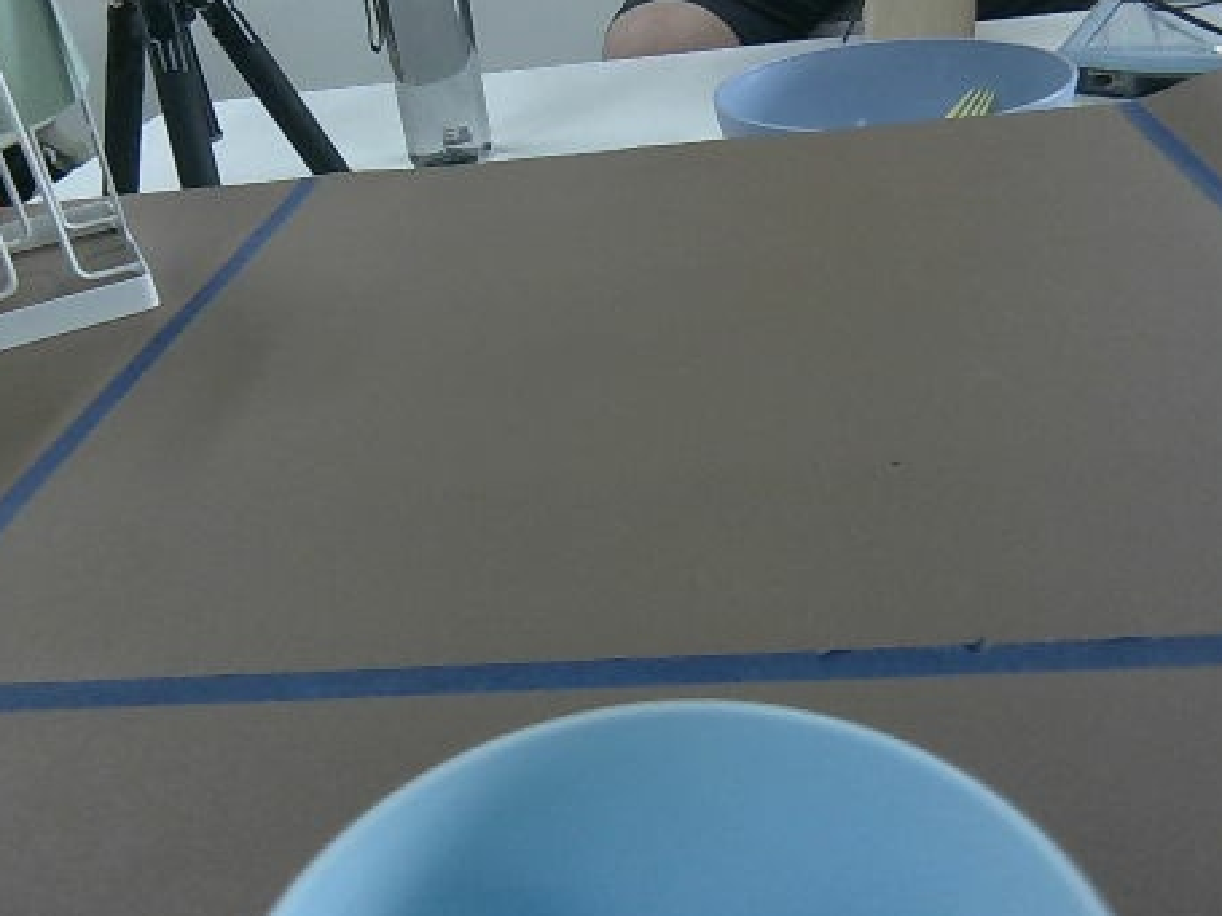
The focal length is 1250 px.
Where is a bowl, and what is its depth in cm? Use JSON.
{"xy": [863, 84], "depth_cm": 77.6}
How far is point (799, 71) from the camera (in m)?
0.768
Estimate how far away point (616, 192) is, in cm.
56.8
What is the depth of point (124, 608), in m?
0.322
